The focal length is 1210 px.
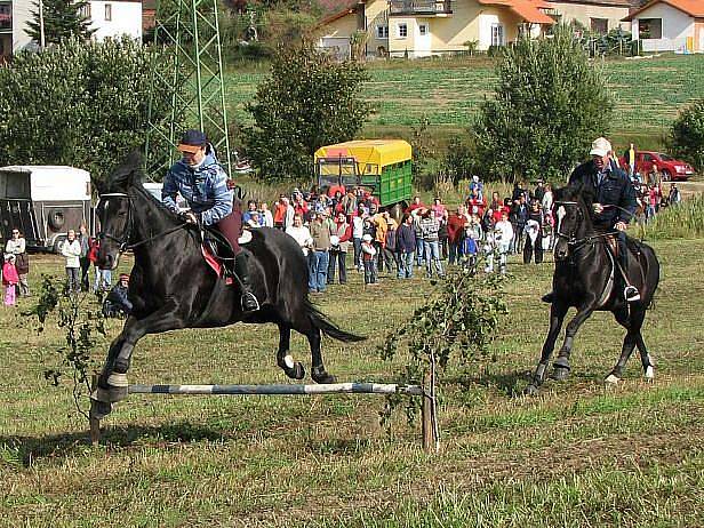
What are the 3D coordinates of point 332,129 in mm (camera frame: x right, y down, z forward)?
(-970, -6516, 58875)

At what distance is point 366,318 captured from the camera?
25016 millimetres

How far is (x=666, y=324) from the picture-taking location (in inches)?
877

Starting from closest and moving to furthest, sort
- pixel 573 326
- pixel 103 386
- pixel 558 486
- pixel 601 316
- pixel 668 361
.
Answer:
pixel 558 486
pixel 103 386
pixel 573 326
pixel 668 361
pixel 601 316

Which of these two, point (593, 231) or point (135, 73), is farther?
point (135, 73)

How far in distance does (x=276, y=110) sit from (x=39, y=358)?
3862 centimetres

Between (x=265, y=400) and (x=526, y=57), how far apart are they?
4941 centimetres

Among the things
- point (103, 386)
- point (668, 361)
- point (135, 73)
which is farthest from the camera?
point (135, 73)

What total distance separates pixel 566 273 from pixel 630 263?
110 centimetres

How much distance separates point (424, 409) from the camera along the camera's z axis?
10.6 m

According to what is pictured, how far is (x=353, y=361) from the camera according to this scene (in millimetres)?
18484

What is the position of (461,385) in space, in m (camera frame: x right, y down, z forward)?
(1.18, 1.32, 13.17)

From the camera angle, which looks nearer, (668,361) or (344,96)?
(668,361)

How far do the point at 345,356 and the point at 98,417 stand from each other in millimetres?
8341

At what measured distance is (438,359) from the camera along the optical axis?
1141 cm

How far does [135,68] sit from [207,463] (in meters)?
46.3

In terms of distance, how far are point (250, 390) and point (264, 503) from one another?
1.77 meters

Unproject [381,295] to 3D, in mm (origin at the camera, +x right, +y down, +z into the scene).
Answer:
(705, 760, 29359)

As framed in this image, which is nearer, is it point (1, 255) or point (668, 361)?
point (668, 361)

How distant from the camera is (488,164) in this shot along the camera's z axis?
199 feet

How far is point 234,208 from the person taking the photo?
40.8 ft

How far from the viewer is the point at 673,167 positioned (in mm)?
61188

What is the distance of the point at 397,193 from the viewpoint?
50.4 m
